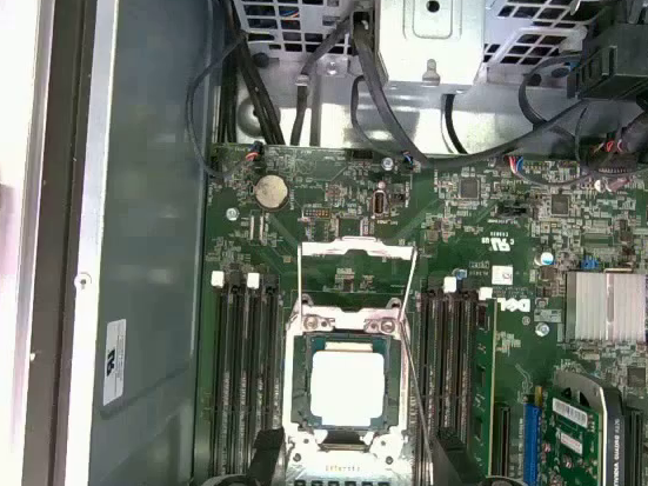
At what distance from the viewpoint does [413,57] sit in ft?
0.70

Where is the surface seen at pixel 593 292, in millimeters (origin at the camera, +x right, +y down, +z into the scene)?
(165, 30, 280)

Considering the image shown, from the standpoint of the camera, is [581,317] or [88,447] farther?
[581,317]

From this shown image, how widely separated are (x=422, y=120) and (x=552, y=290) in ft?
0.44

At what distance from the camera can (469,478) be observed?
113mm

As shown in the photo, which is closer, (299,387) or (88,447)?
(88,447)

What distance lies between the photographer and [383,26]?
8.43 inches

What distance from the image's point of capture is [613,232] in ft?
0.95

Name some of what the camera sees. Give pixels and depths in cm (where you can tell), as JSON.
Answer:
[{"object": "cpu", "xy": [348, 386], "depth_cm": 27.1}, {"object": "thin wire lever", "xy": [408, 292]}]

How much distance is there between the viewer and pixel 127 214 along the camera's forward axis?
18.3 cm

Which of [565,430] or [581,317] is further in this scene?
[581,317]

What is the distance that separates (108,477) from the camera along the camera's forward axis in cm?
17.1

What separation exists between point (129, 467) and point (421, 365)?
0.17 meters

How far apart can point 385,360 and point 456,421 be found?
58 mm

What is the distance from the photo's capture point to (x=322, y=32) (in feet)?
0.87

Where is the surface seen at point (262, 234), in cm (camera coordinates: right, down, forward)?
(-3.7, -0.5, 28.9)

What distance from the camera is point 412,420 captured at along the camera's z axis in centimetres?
27.9

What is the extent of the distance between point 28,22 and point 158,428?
24.3cm
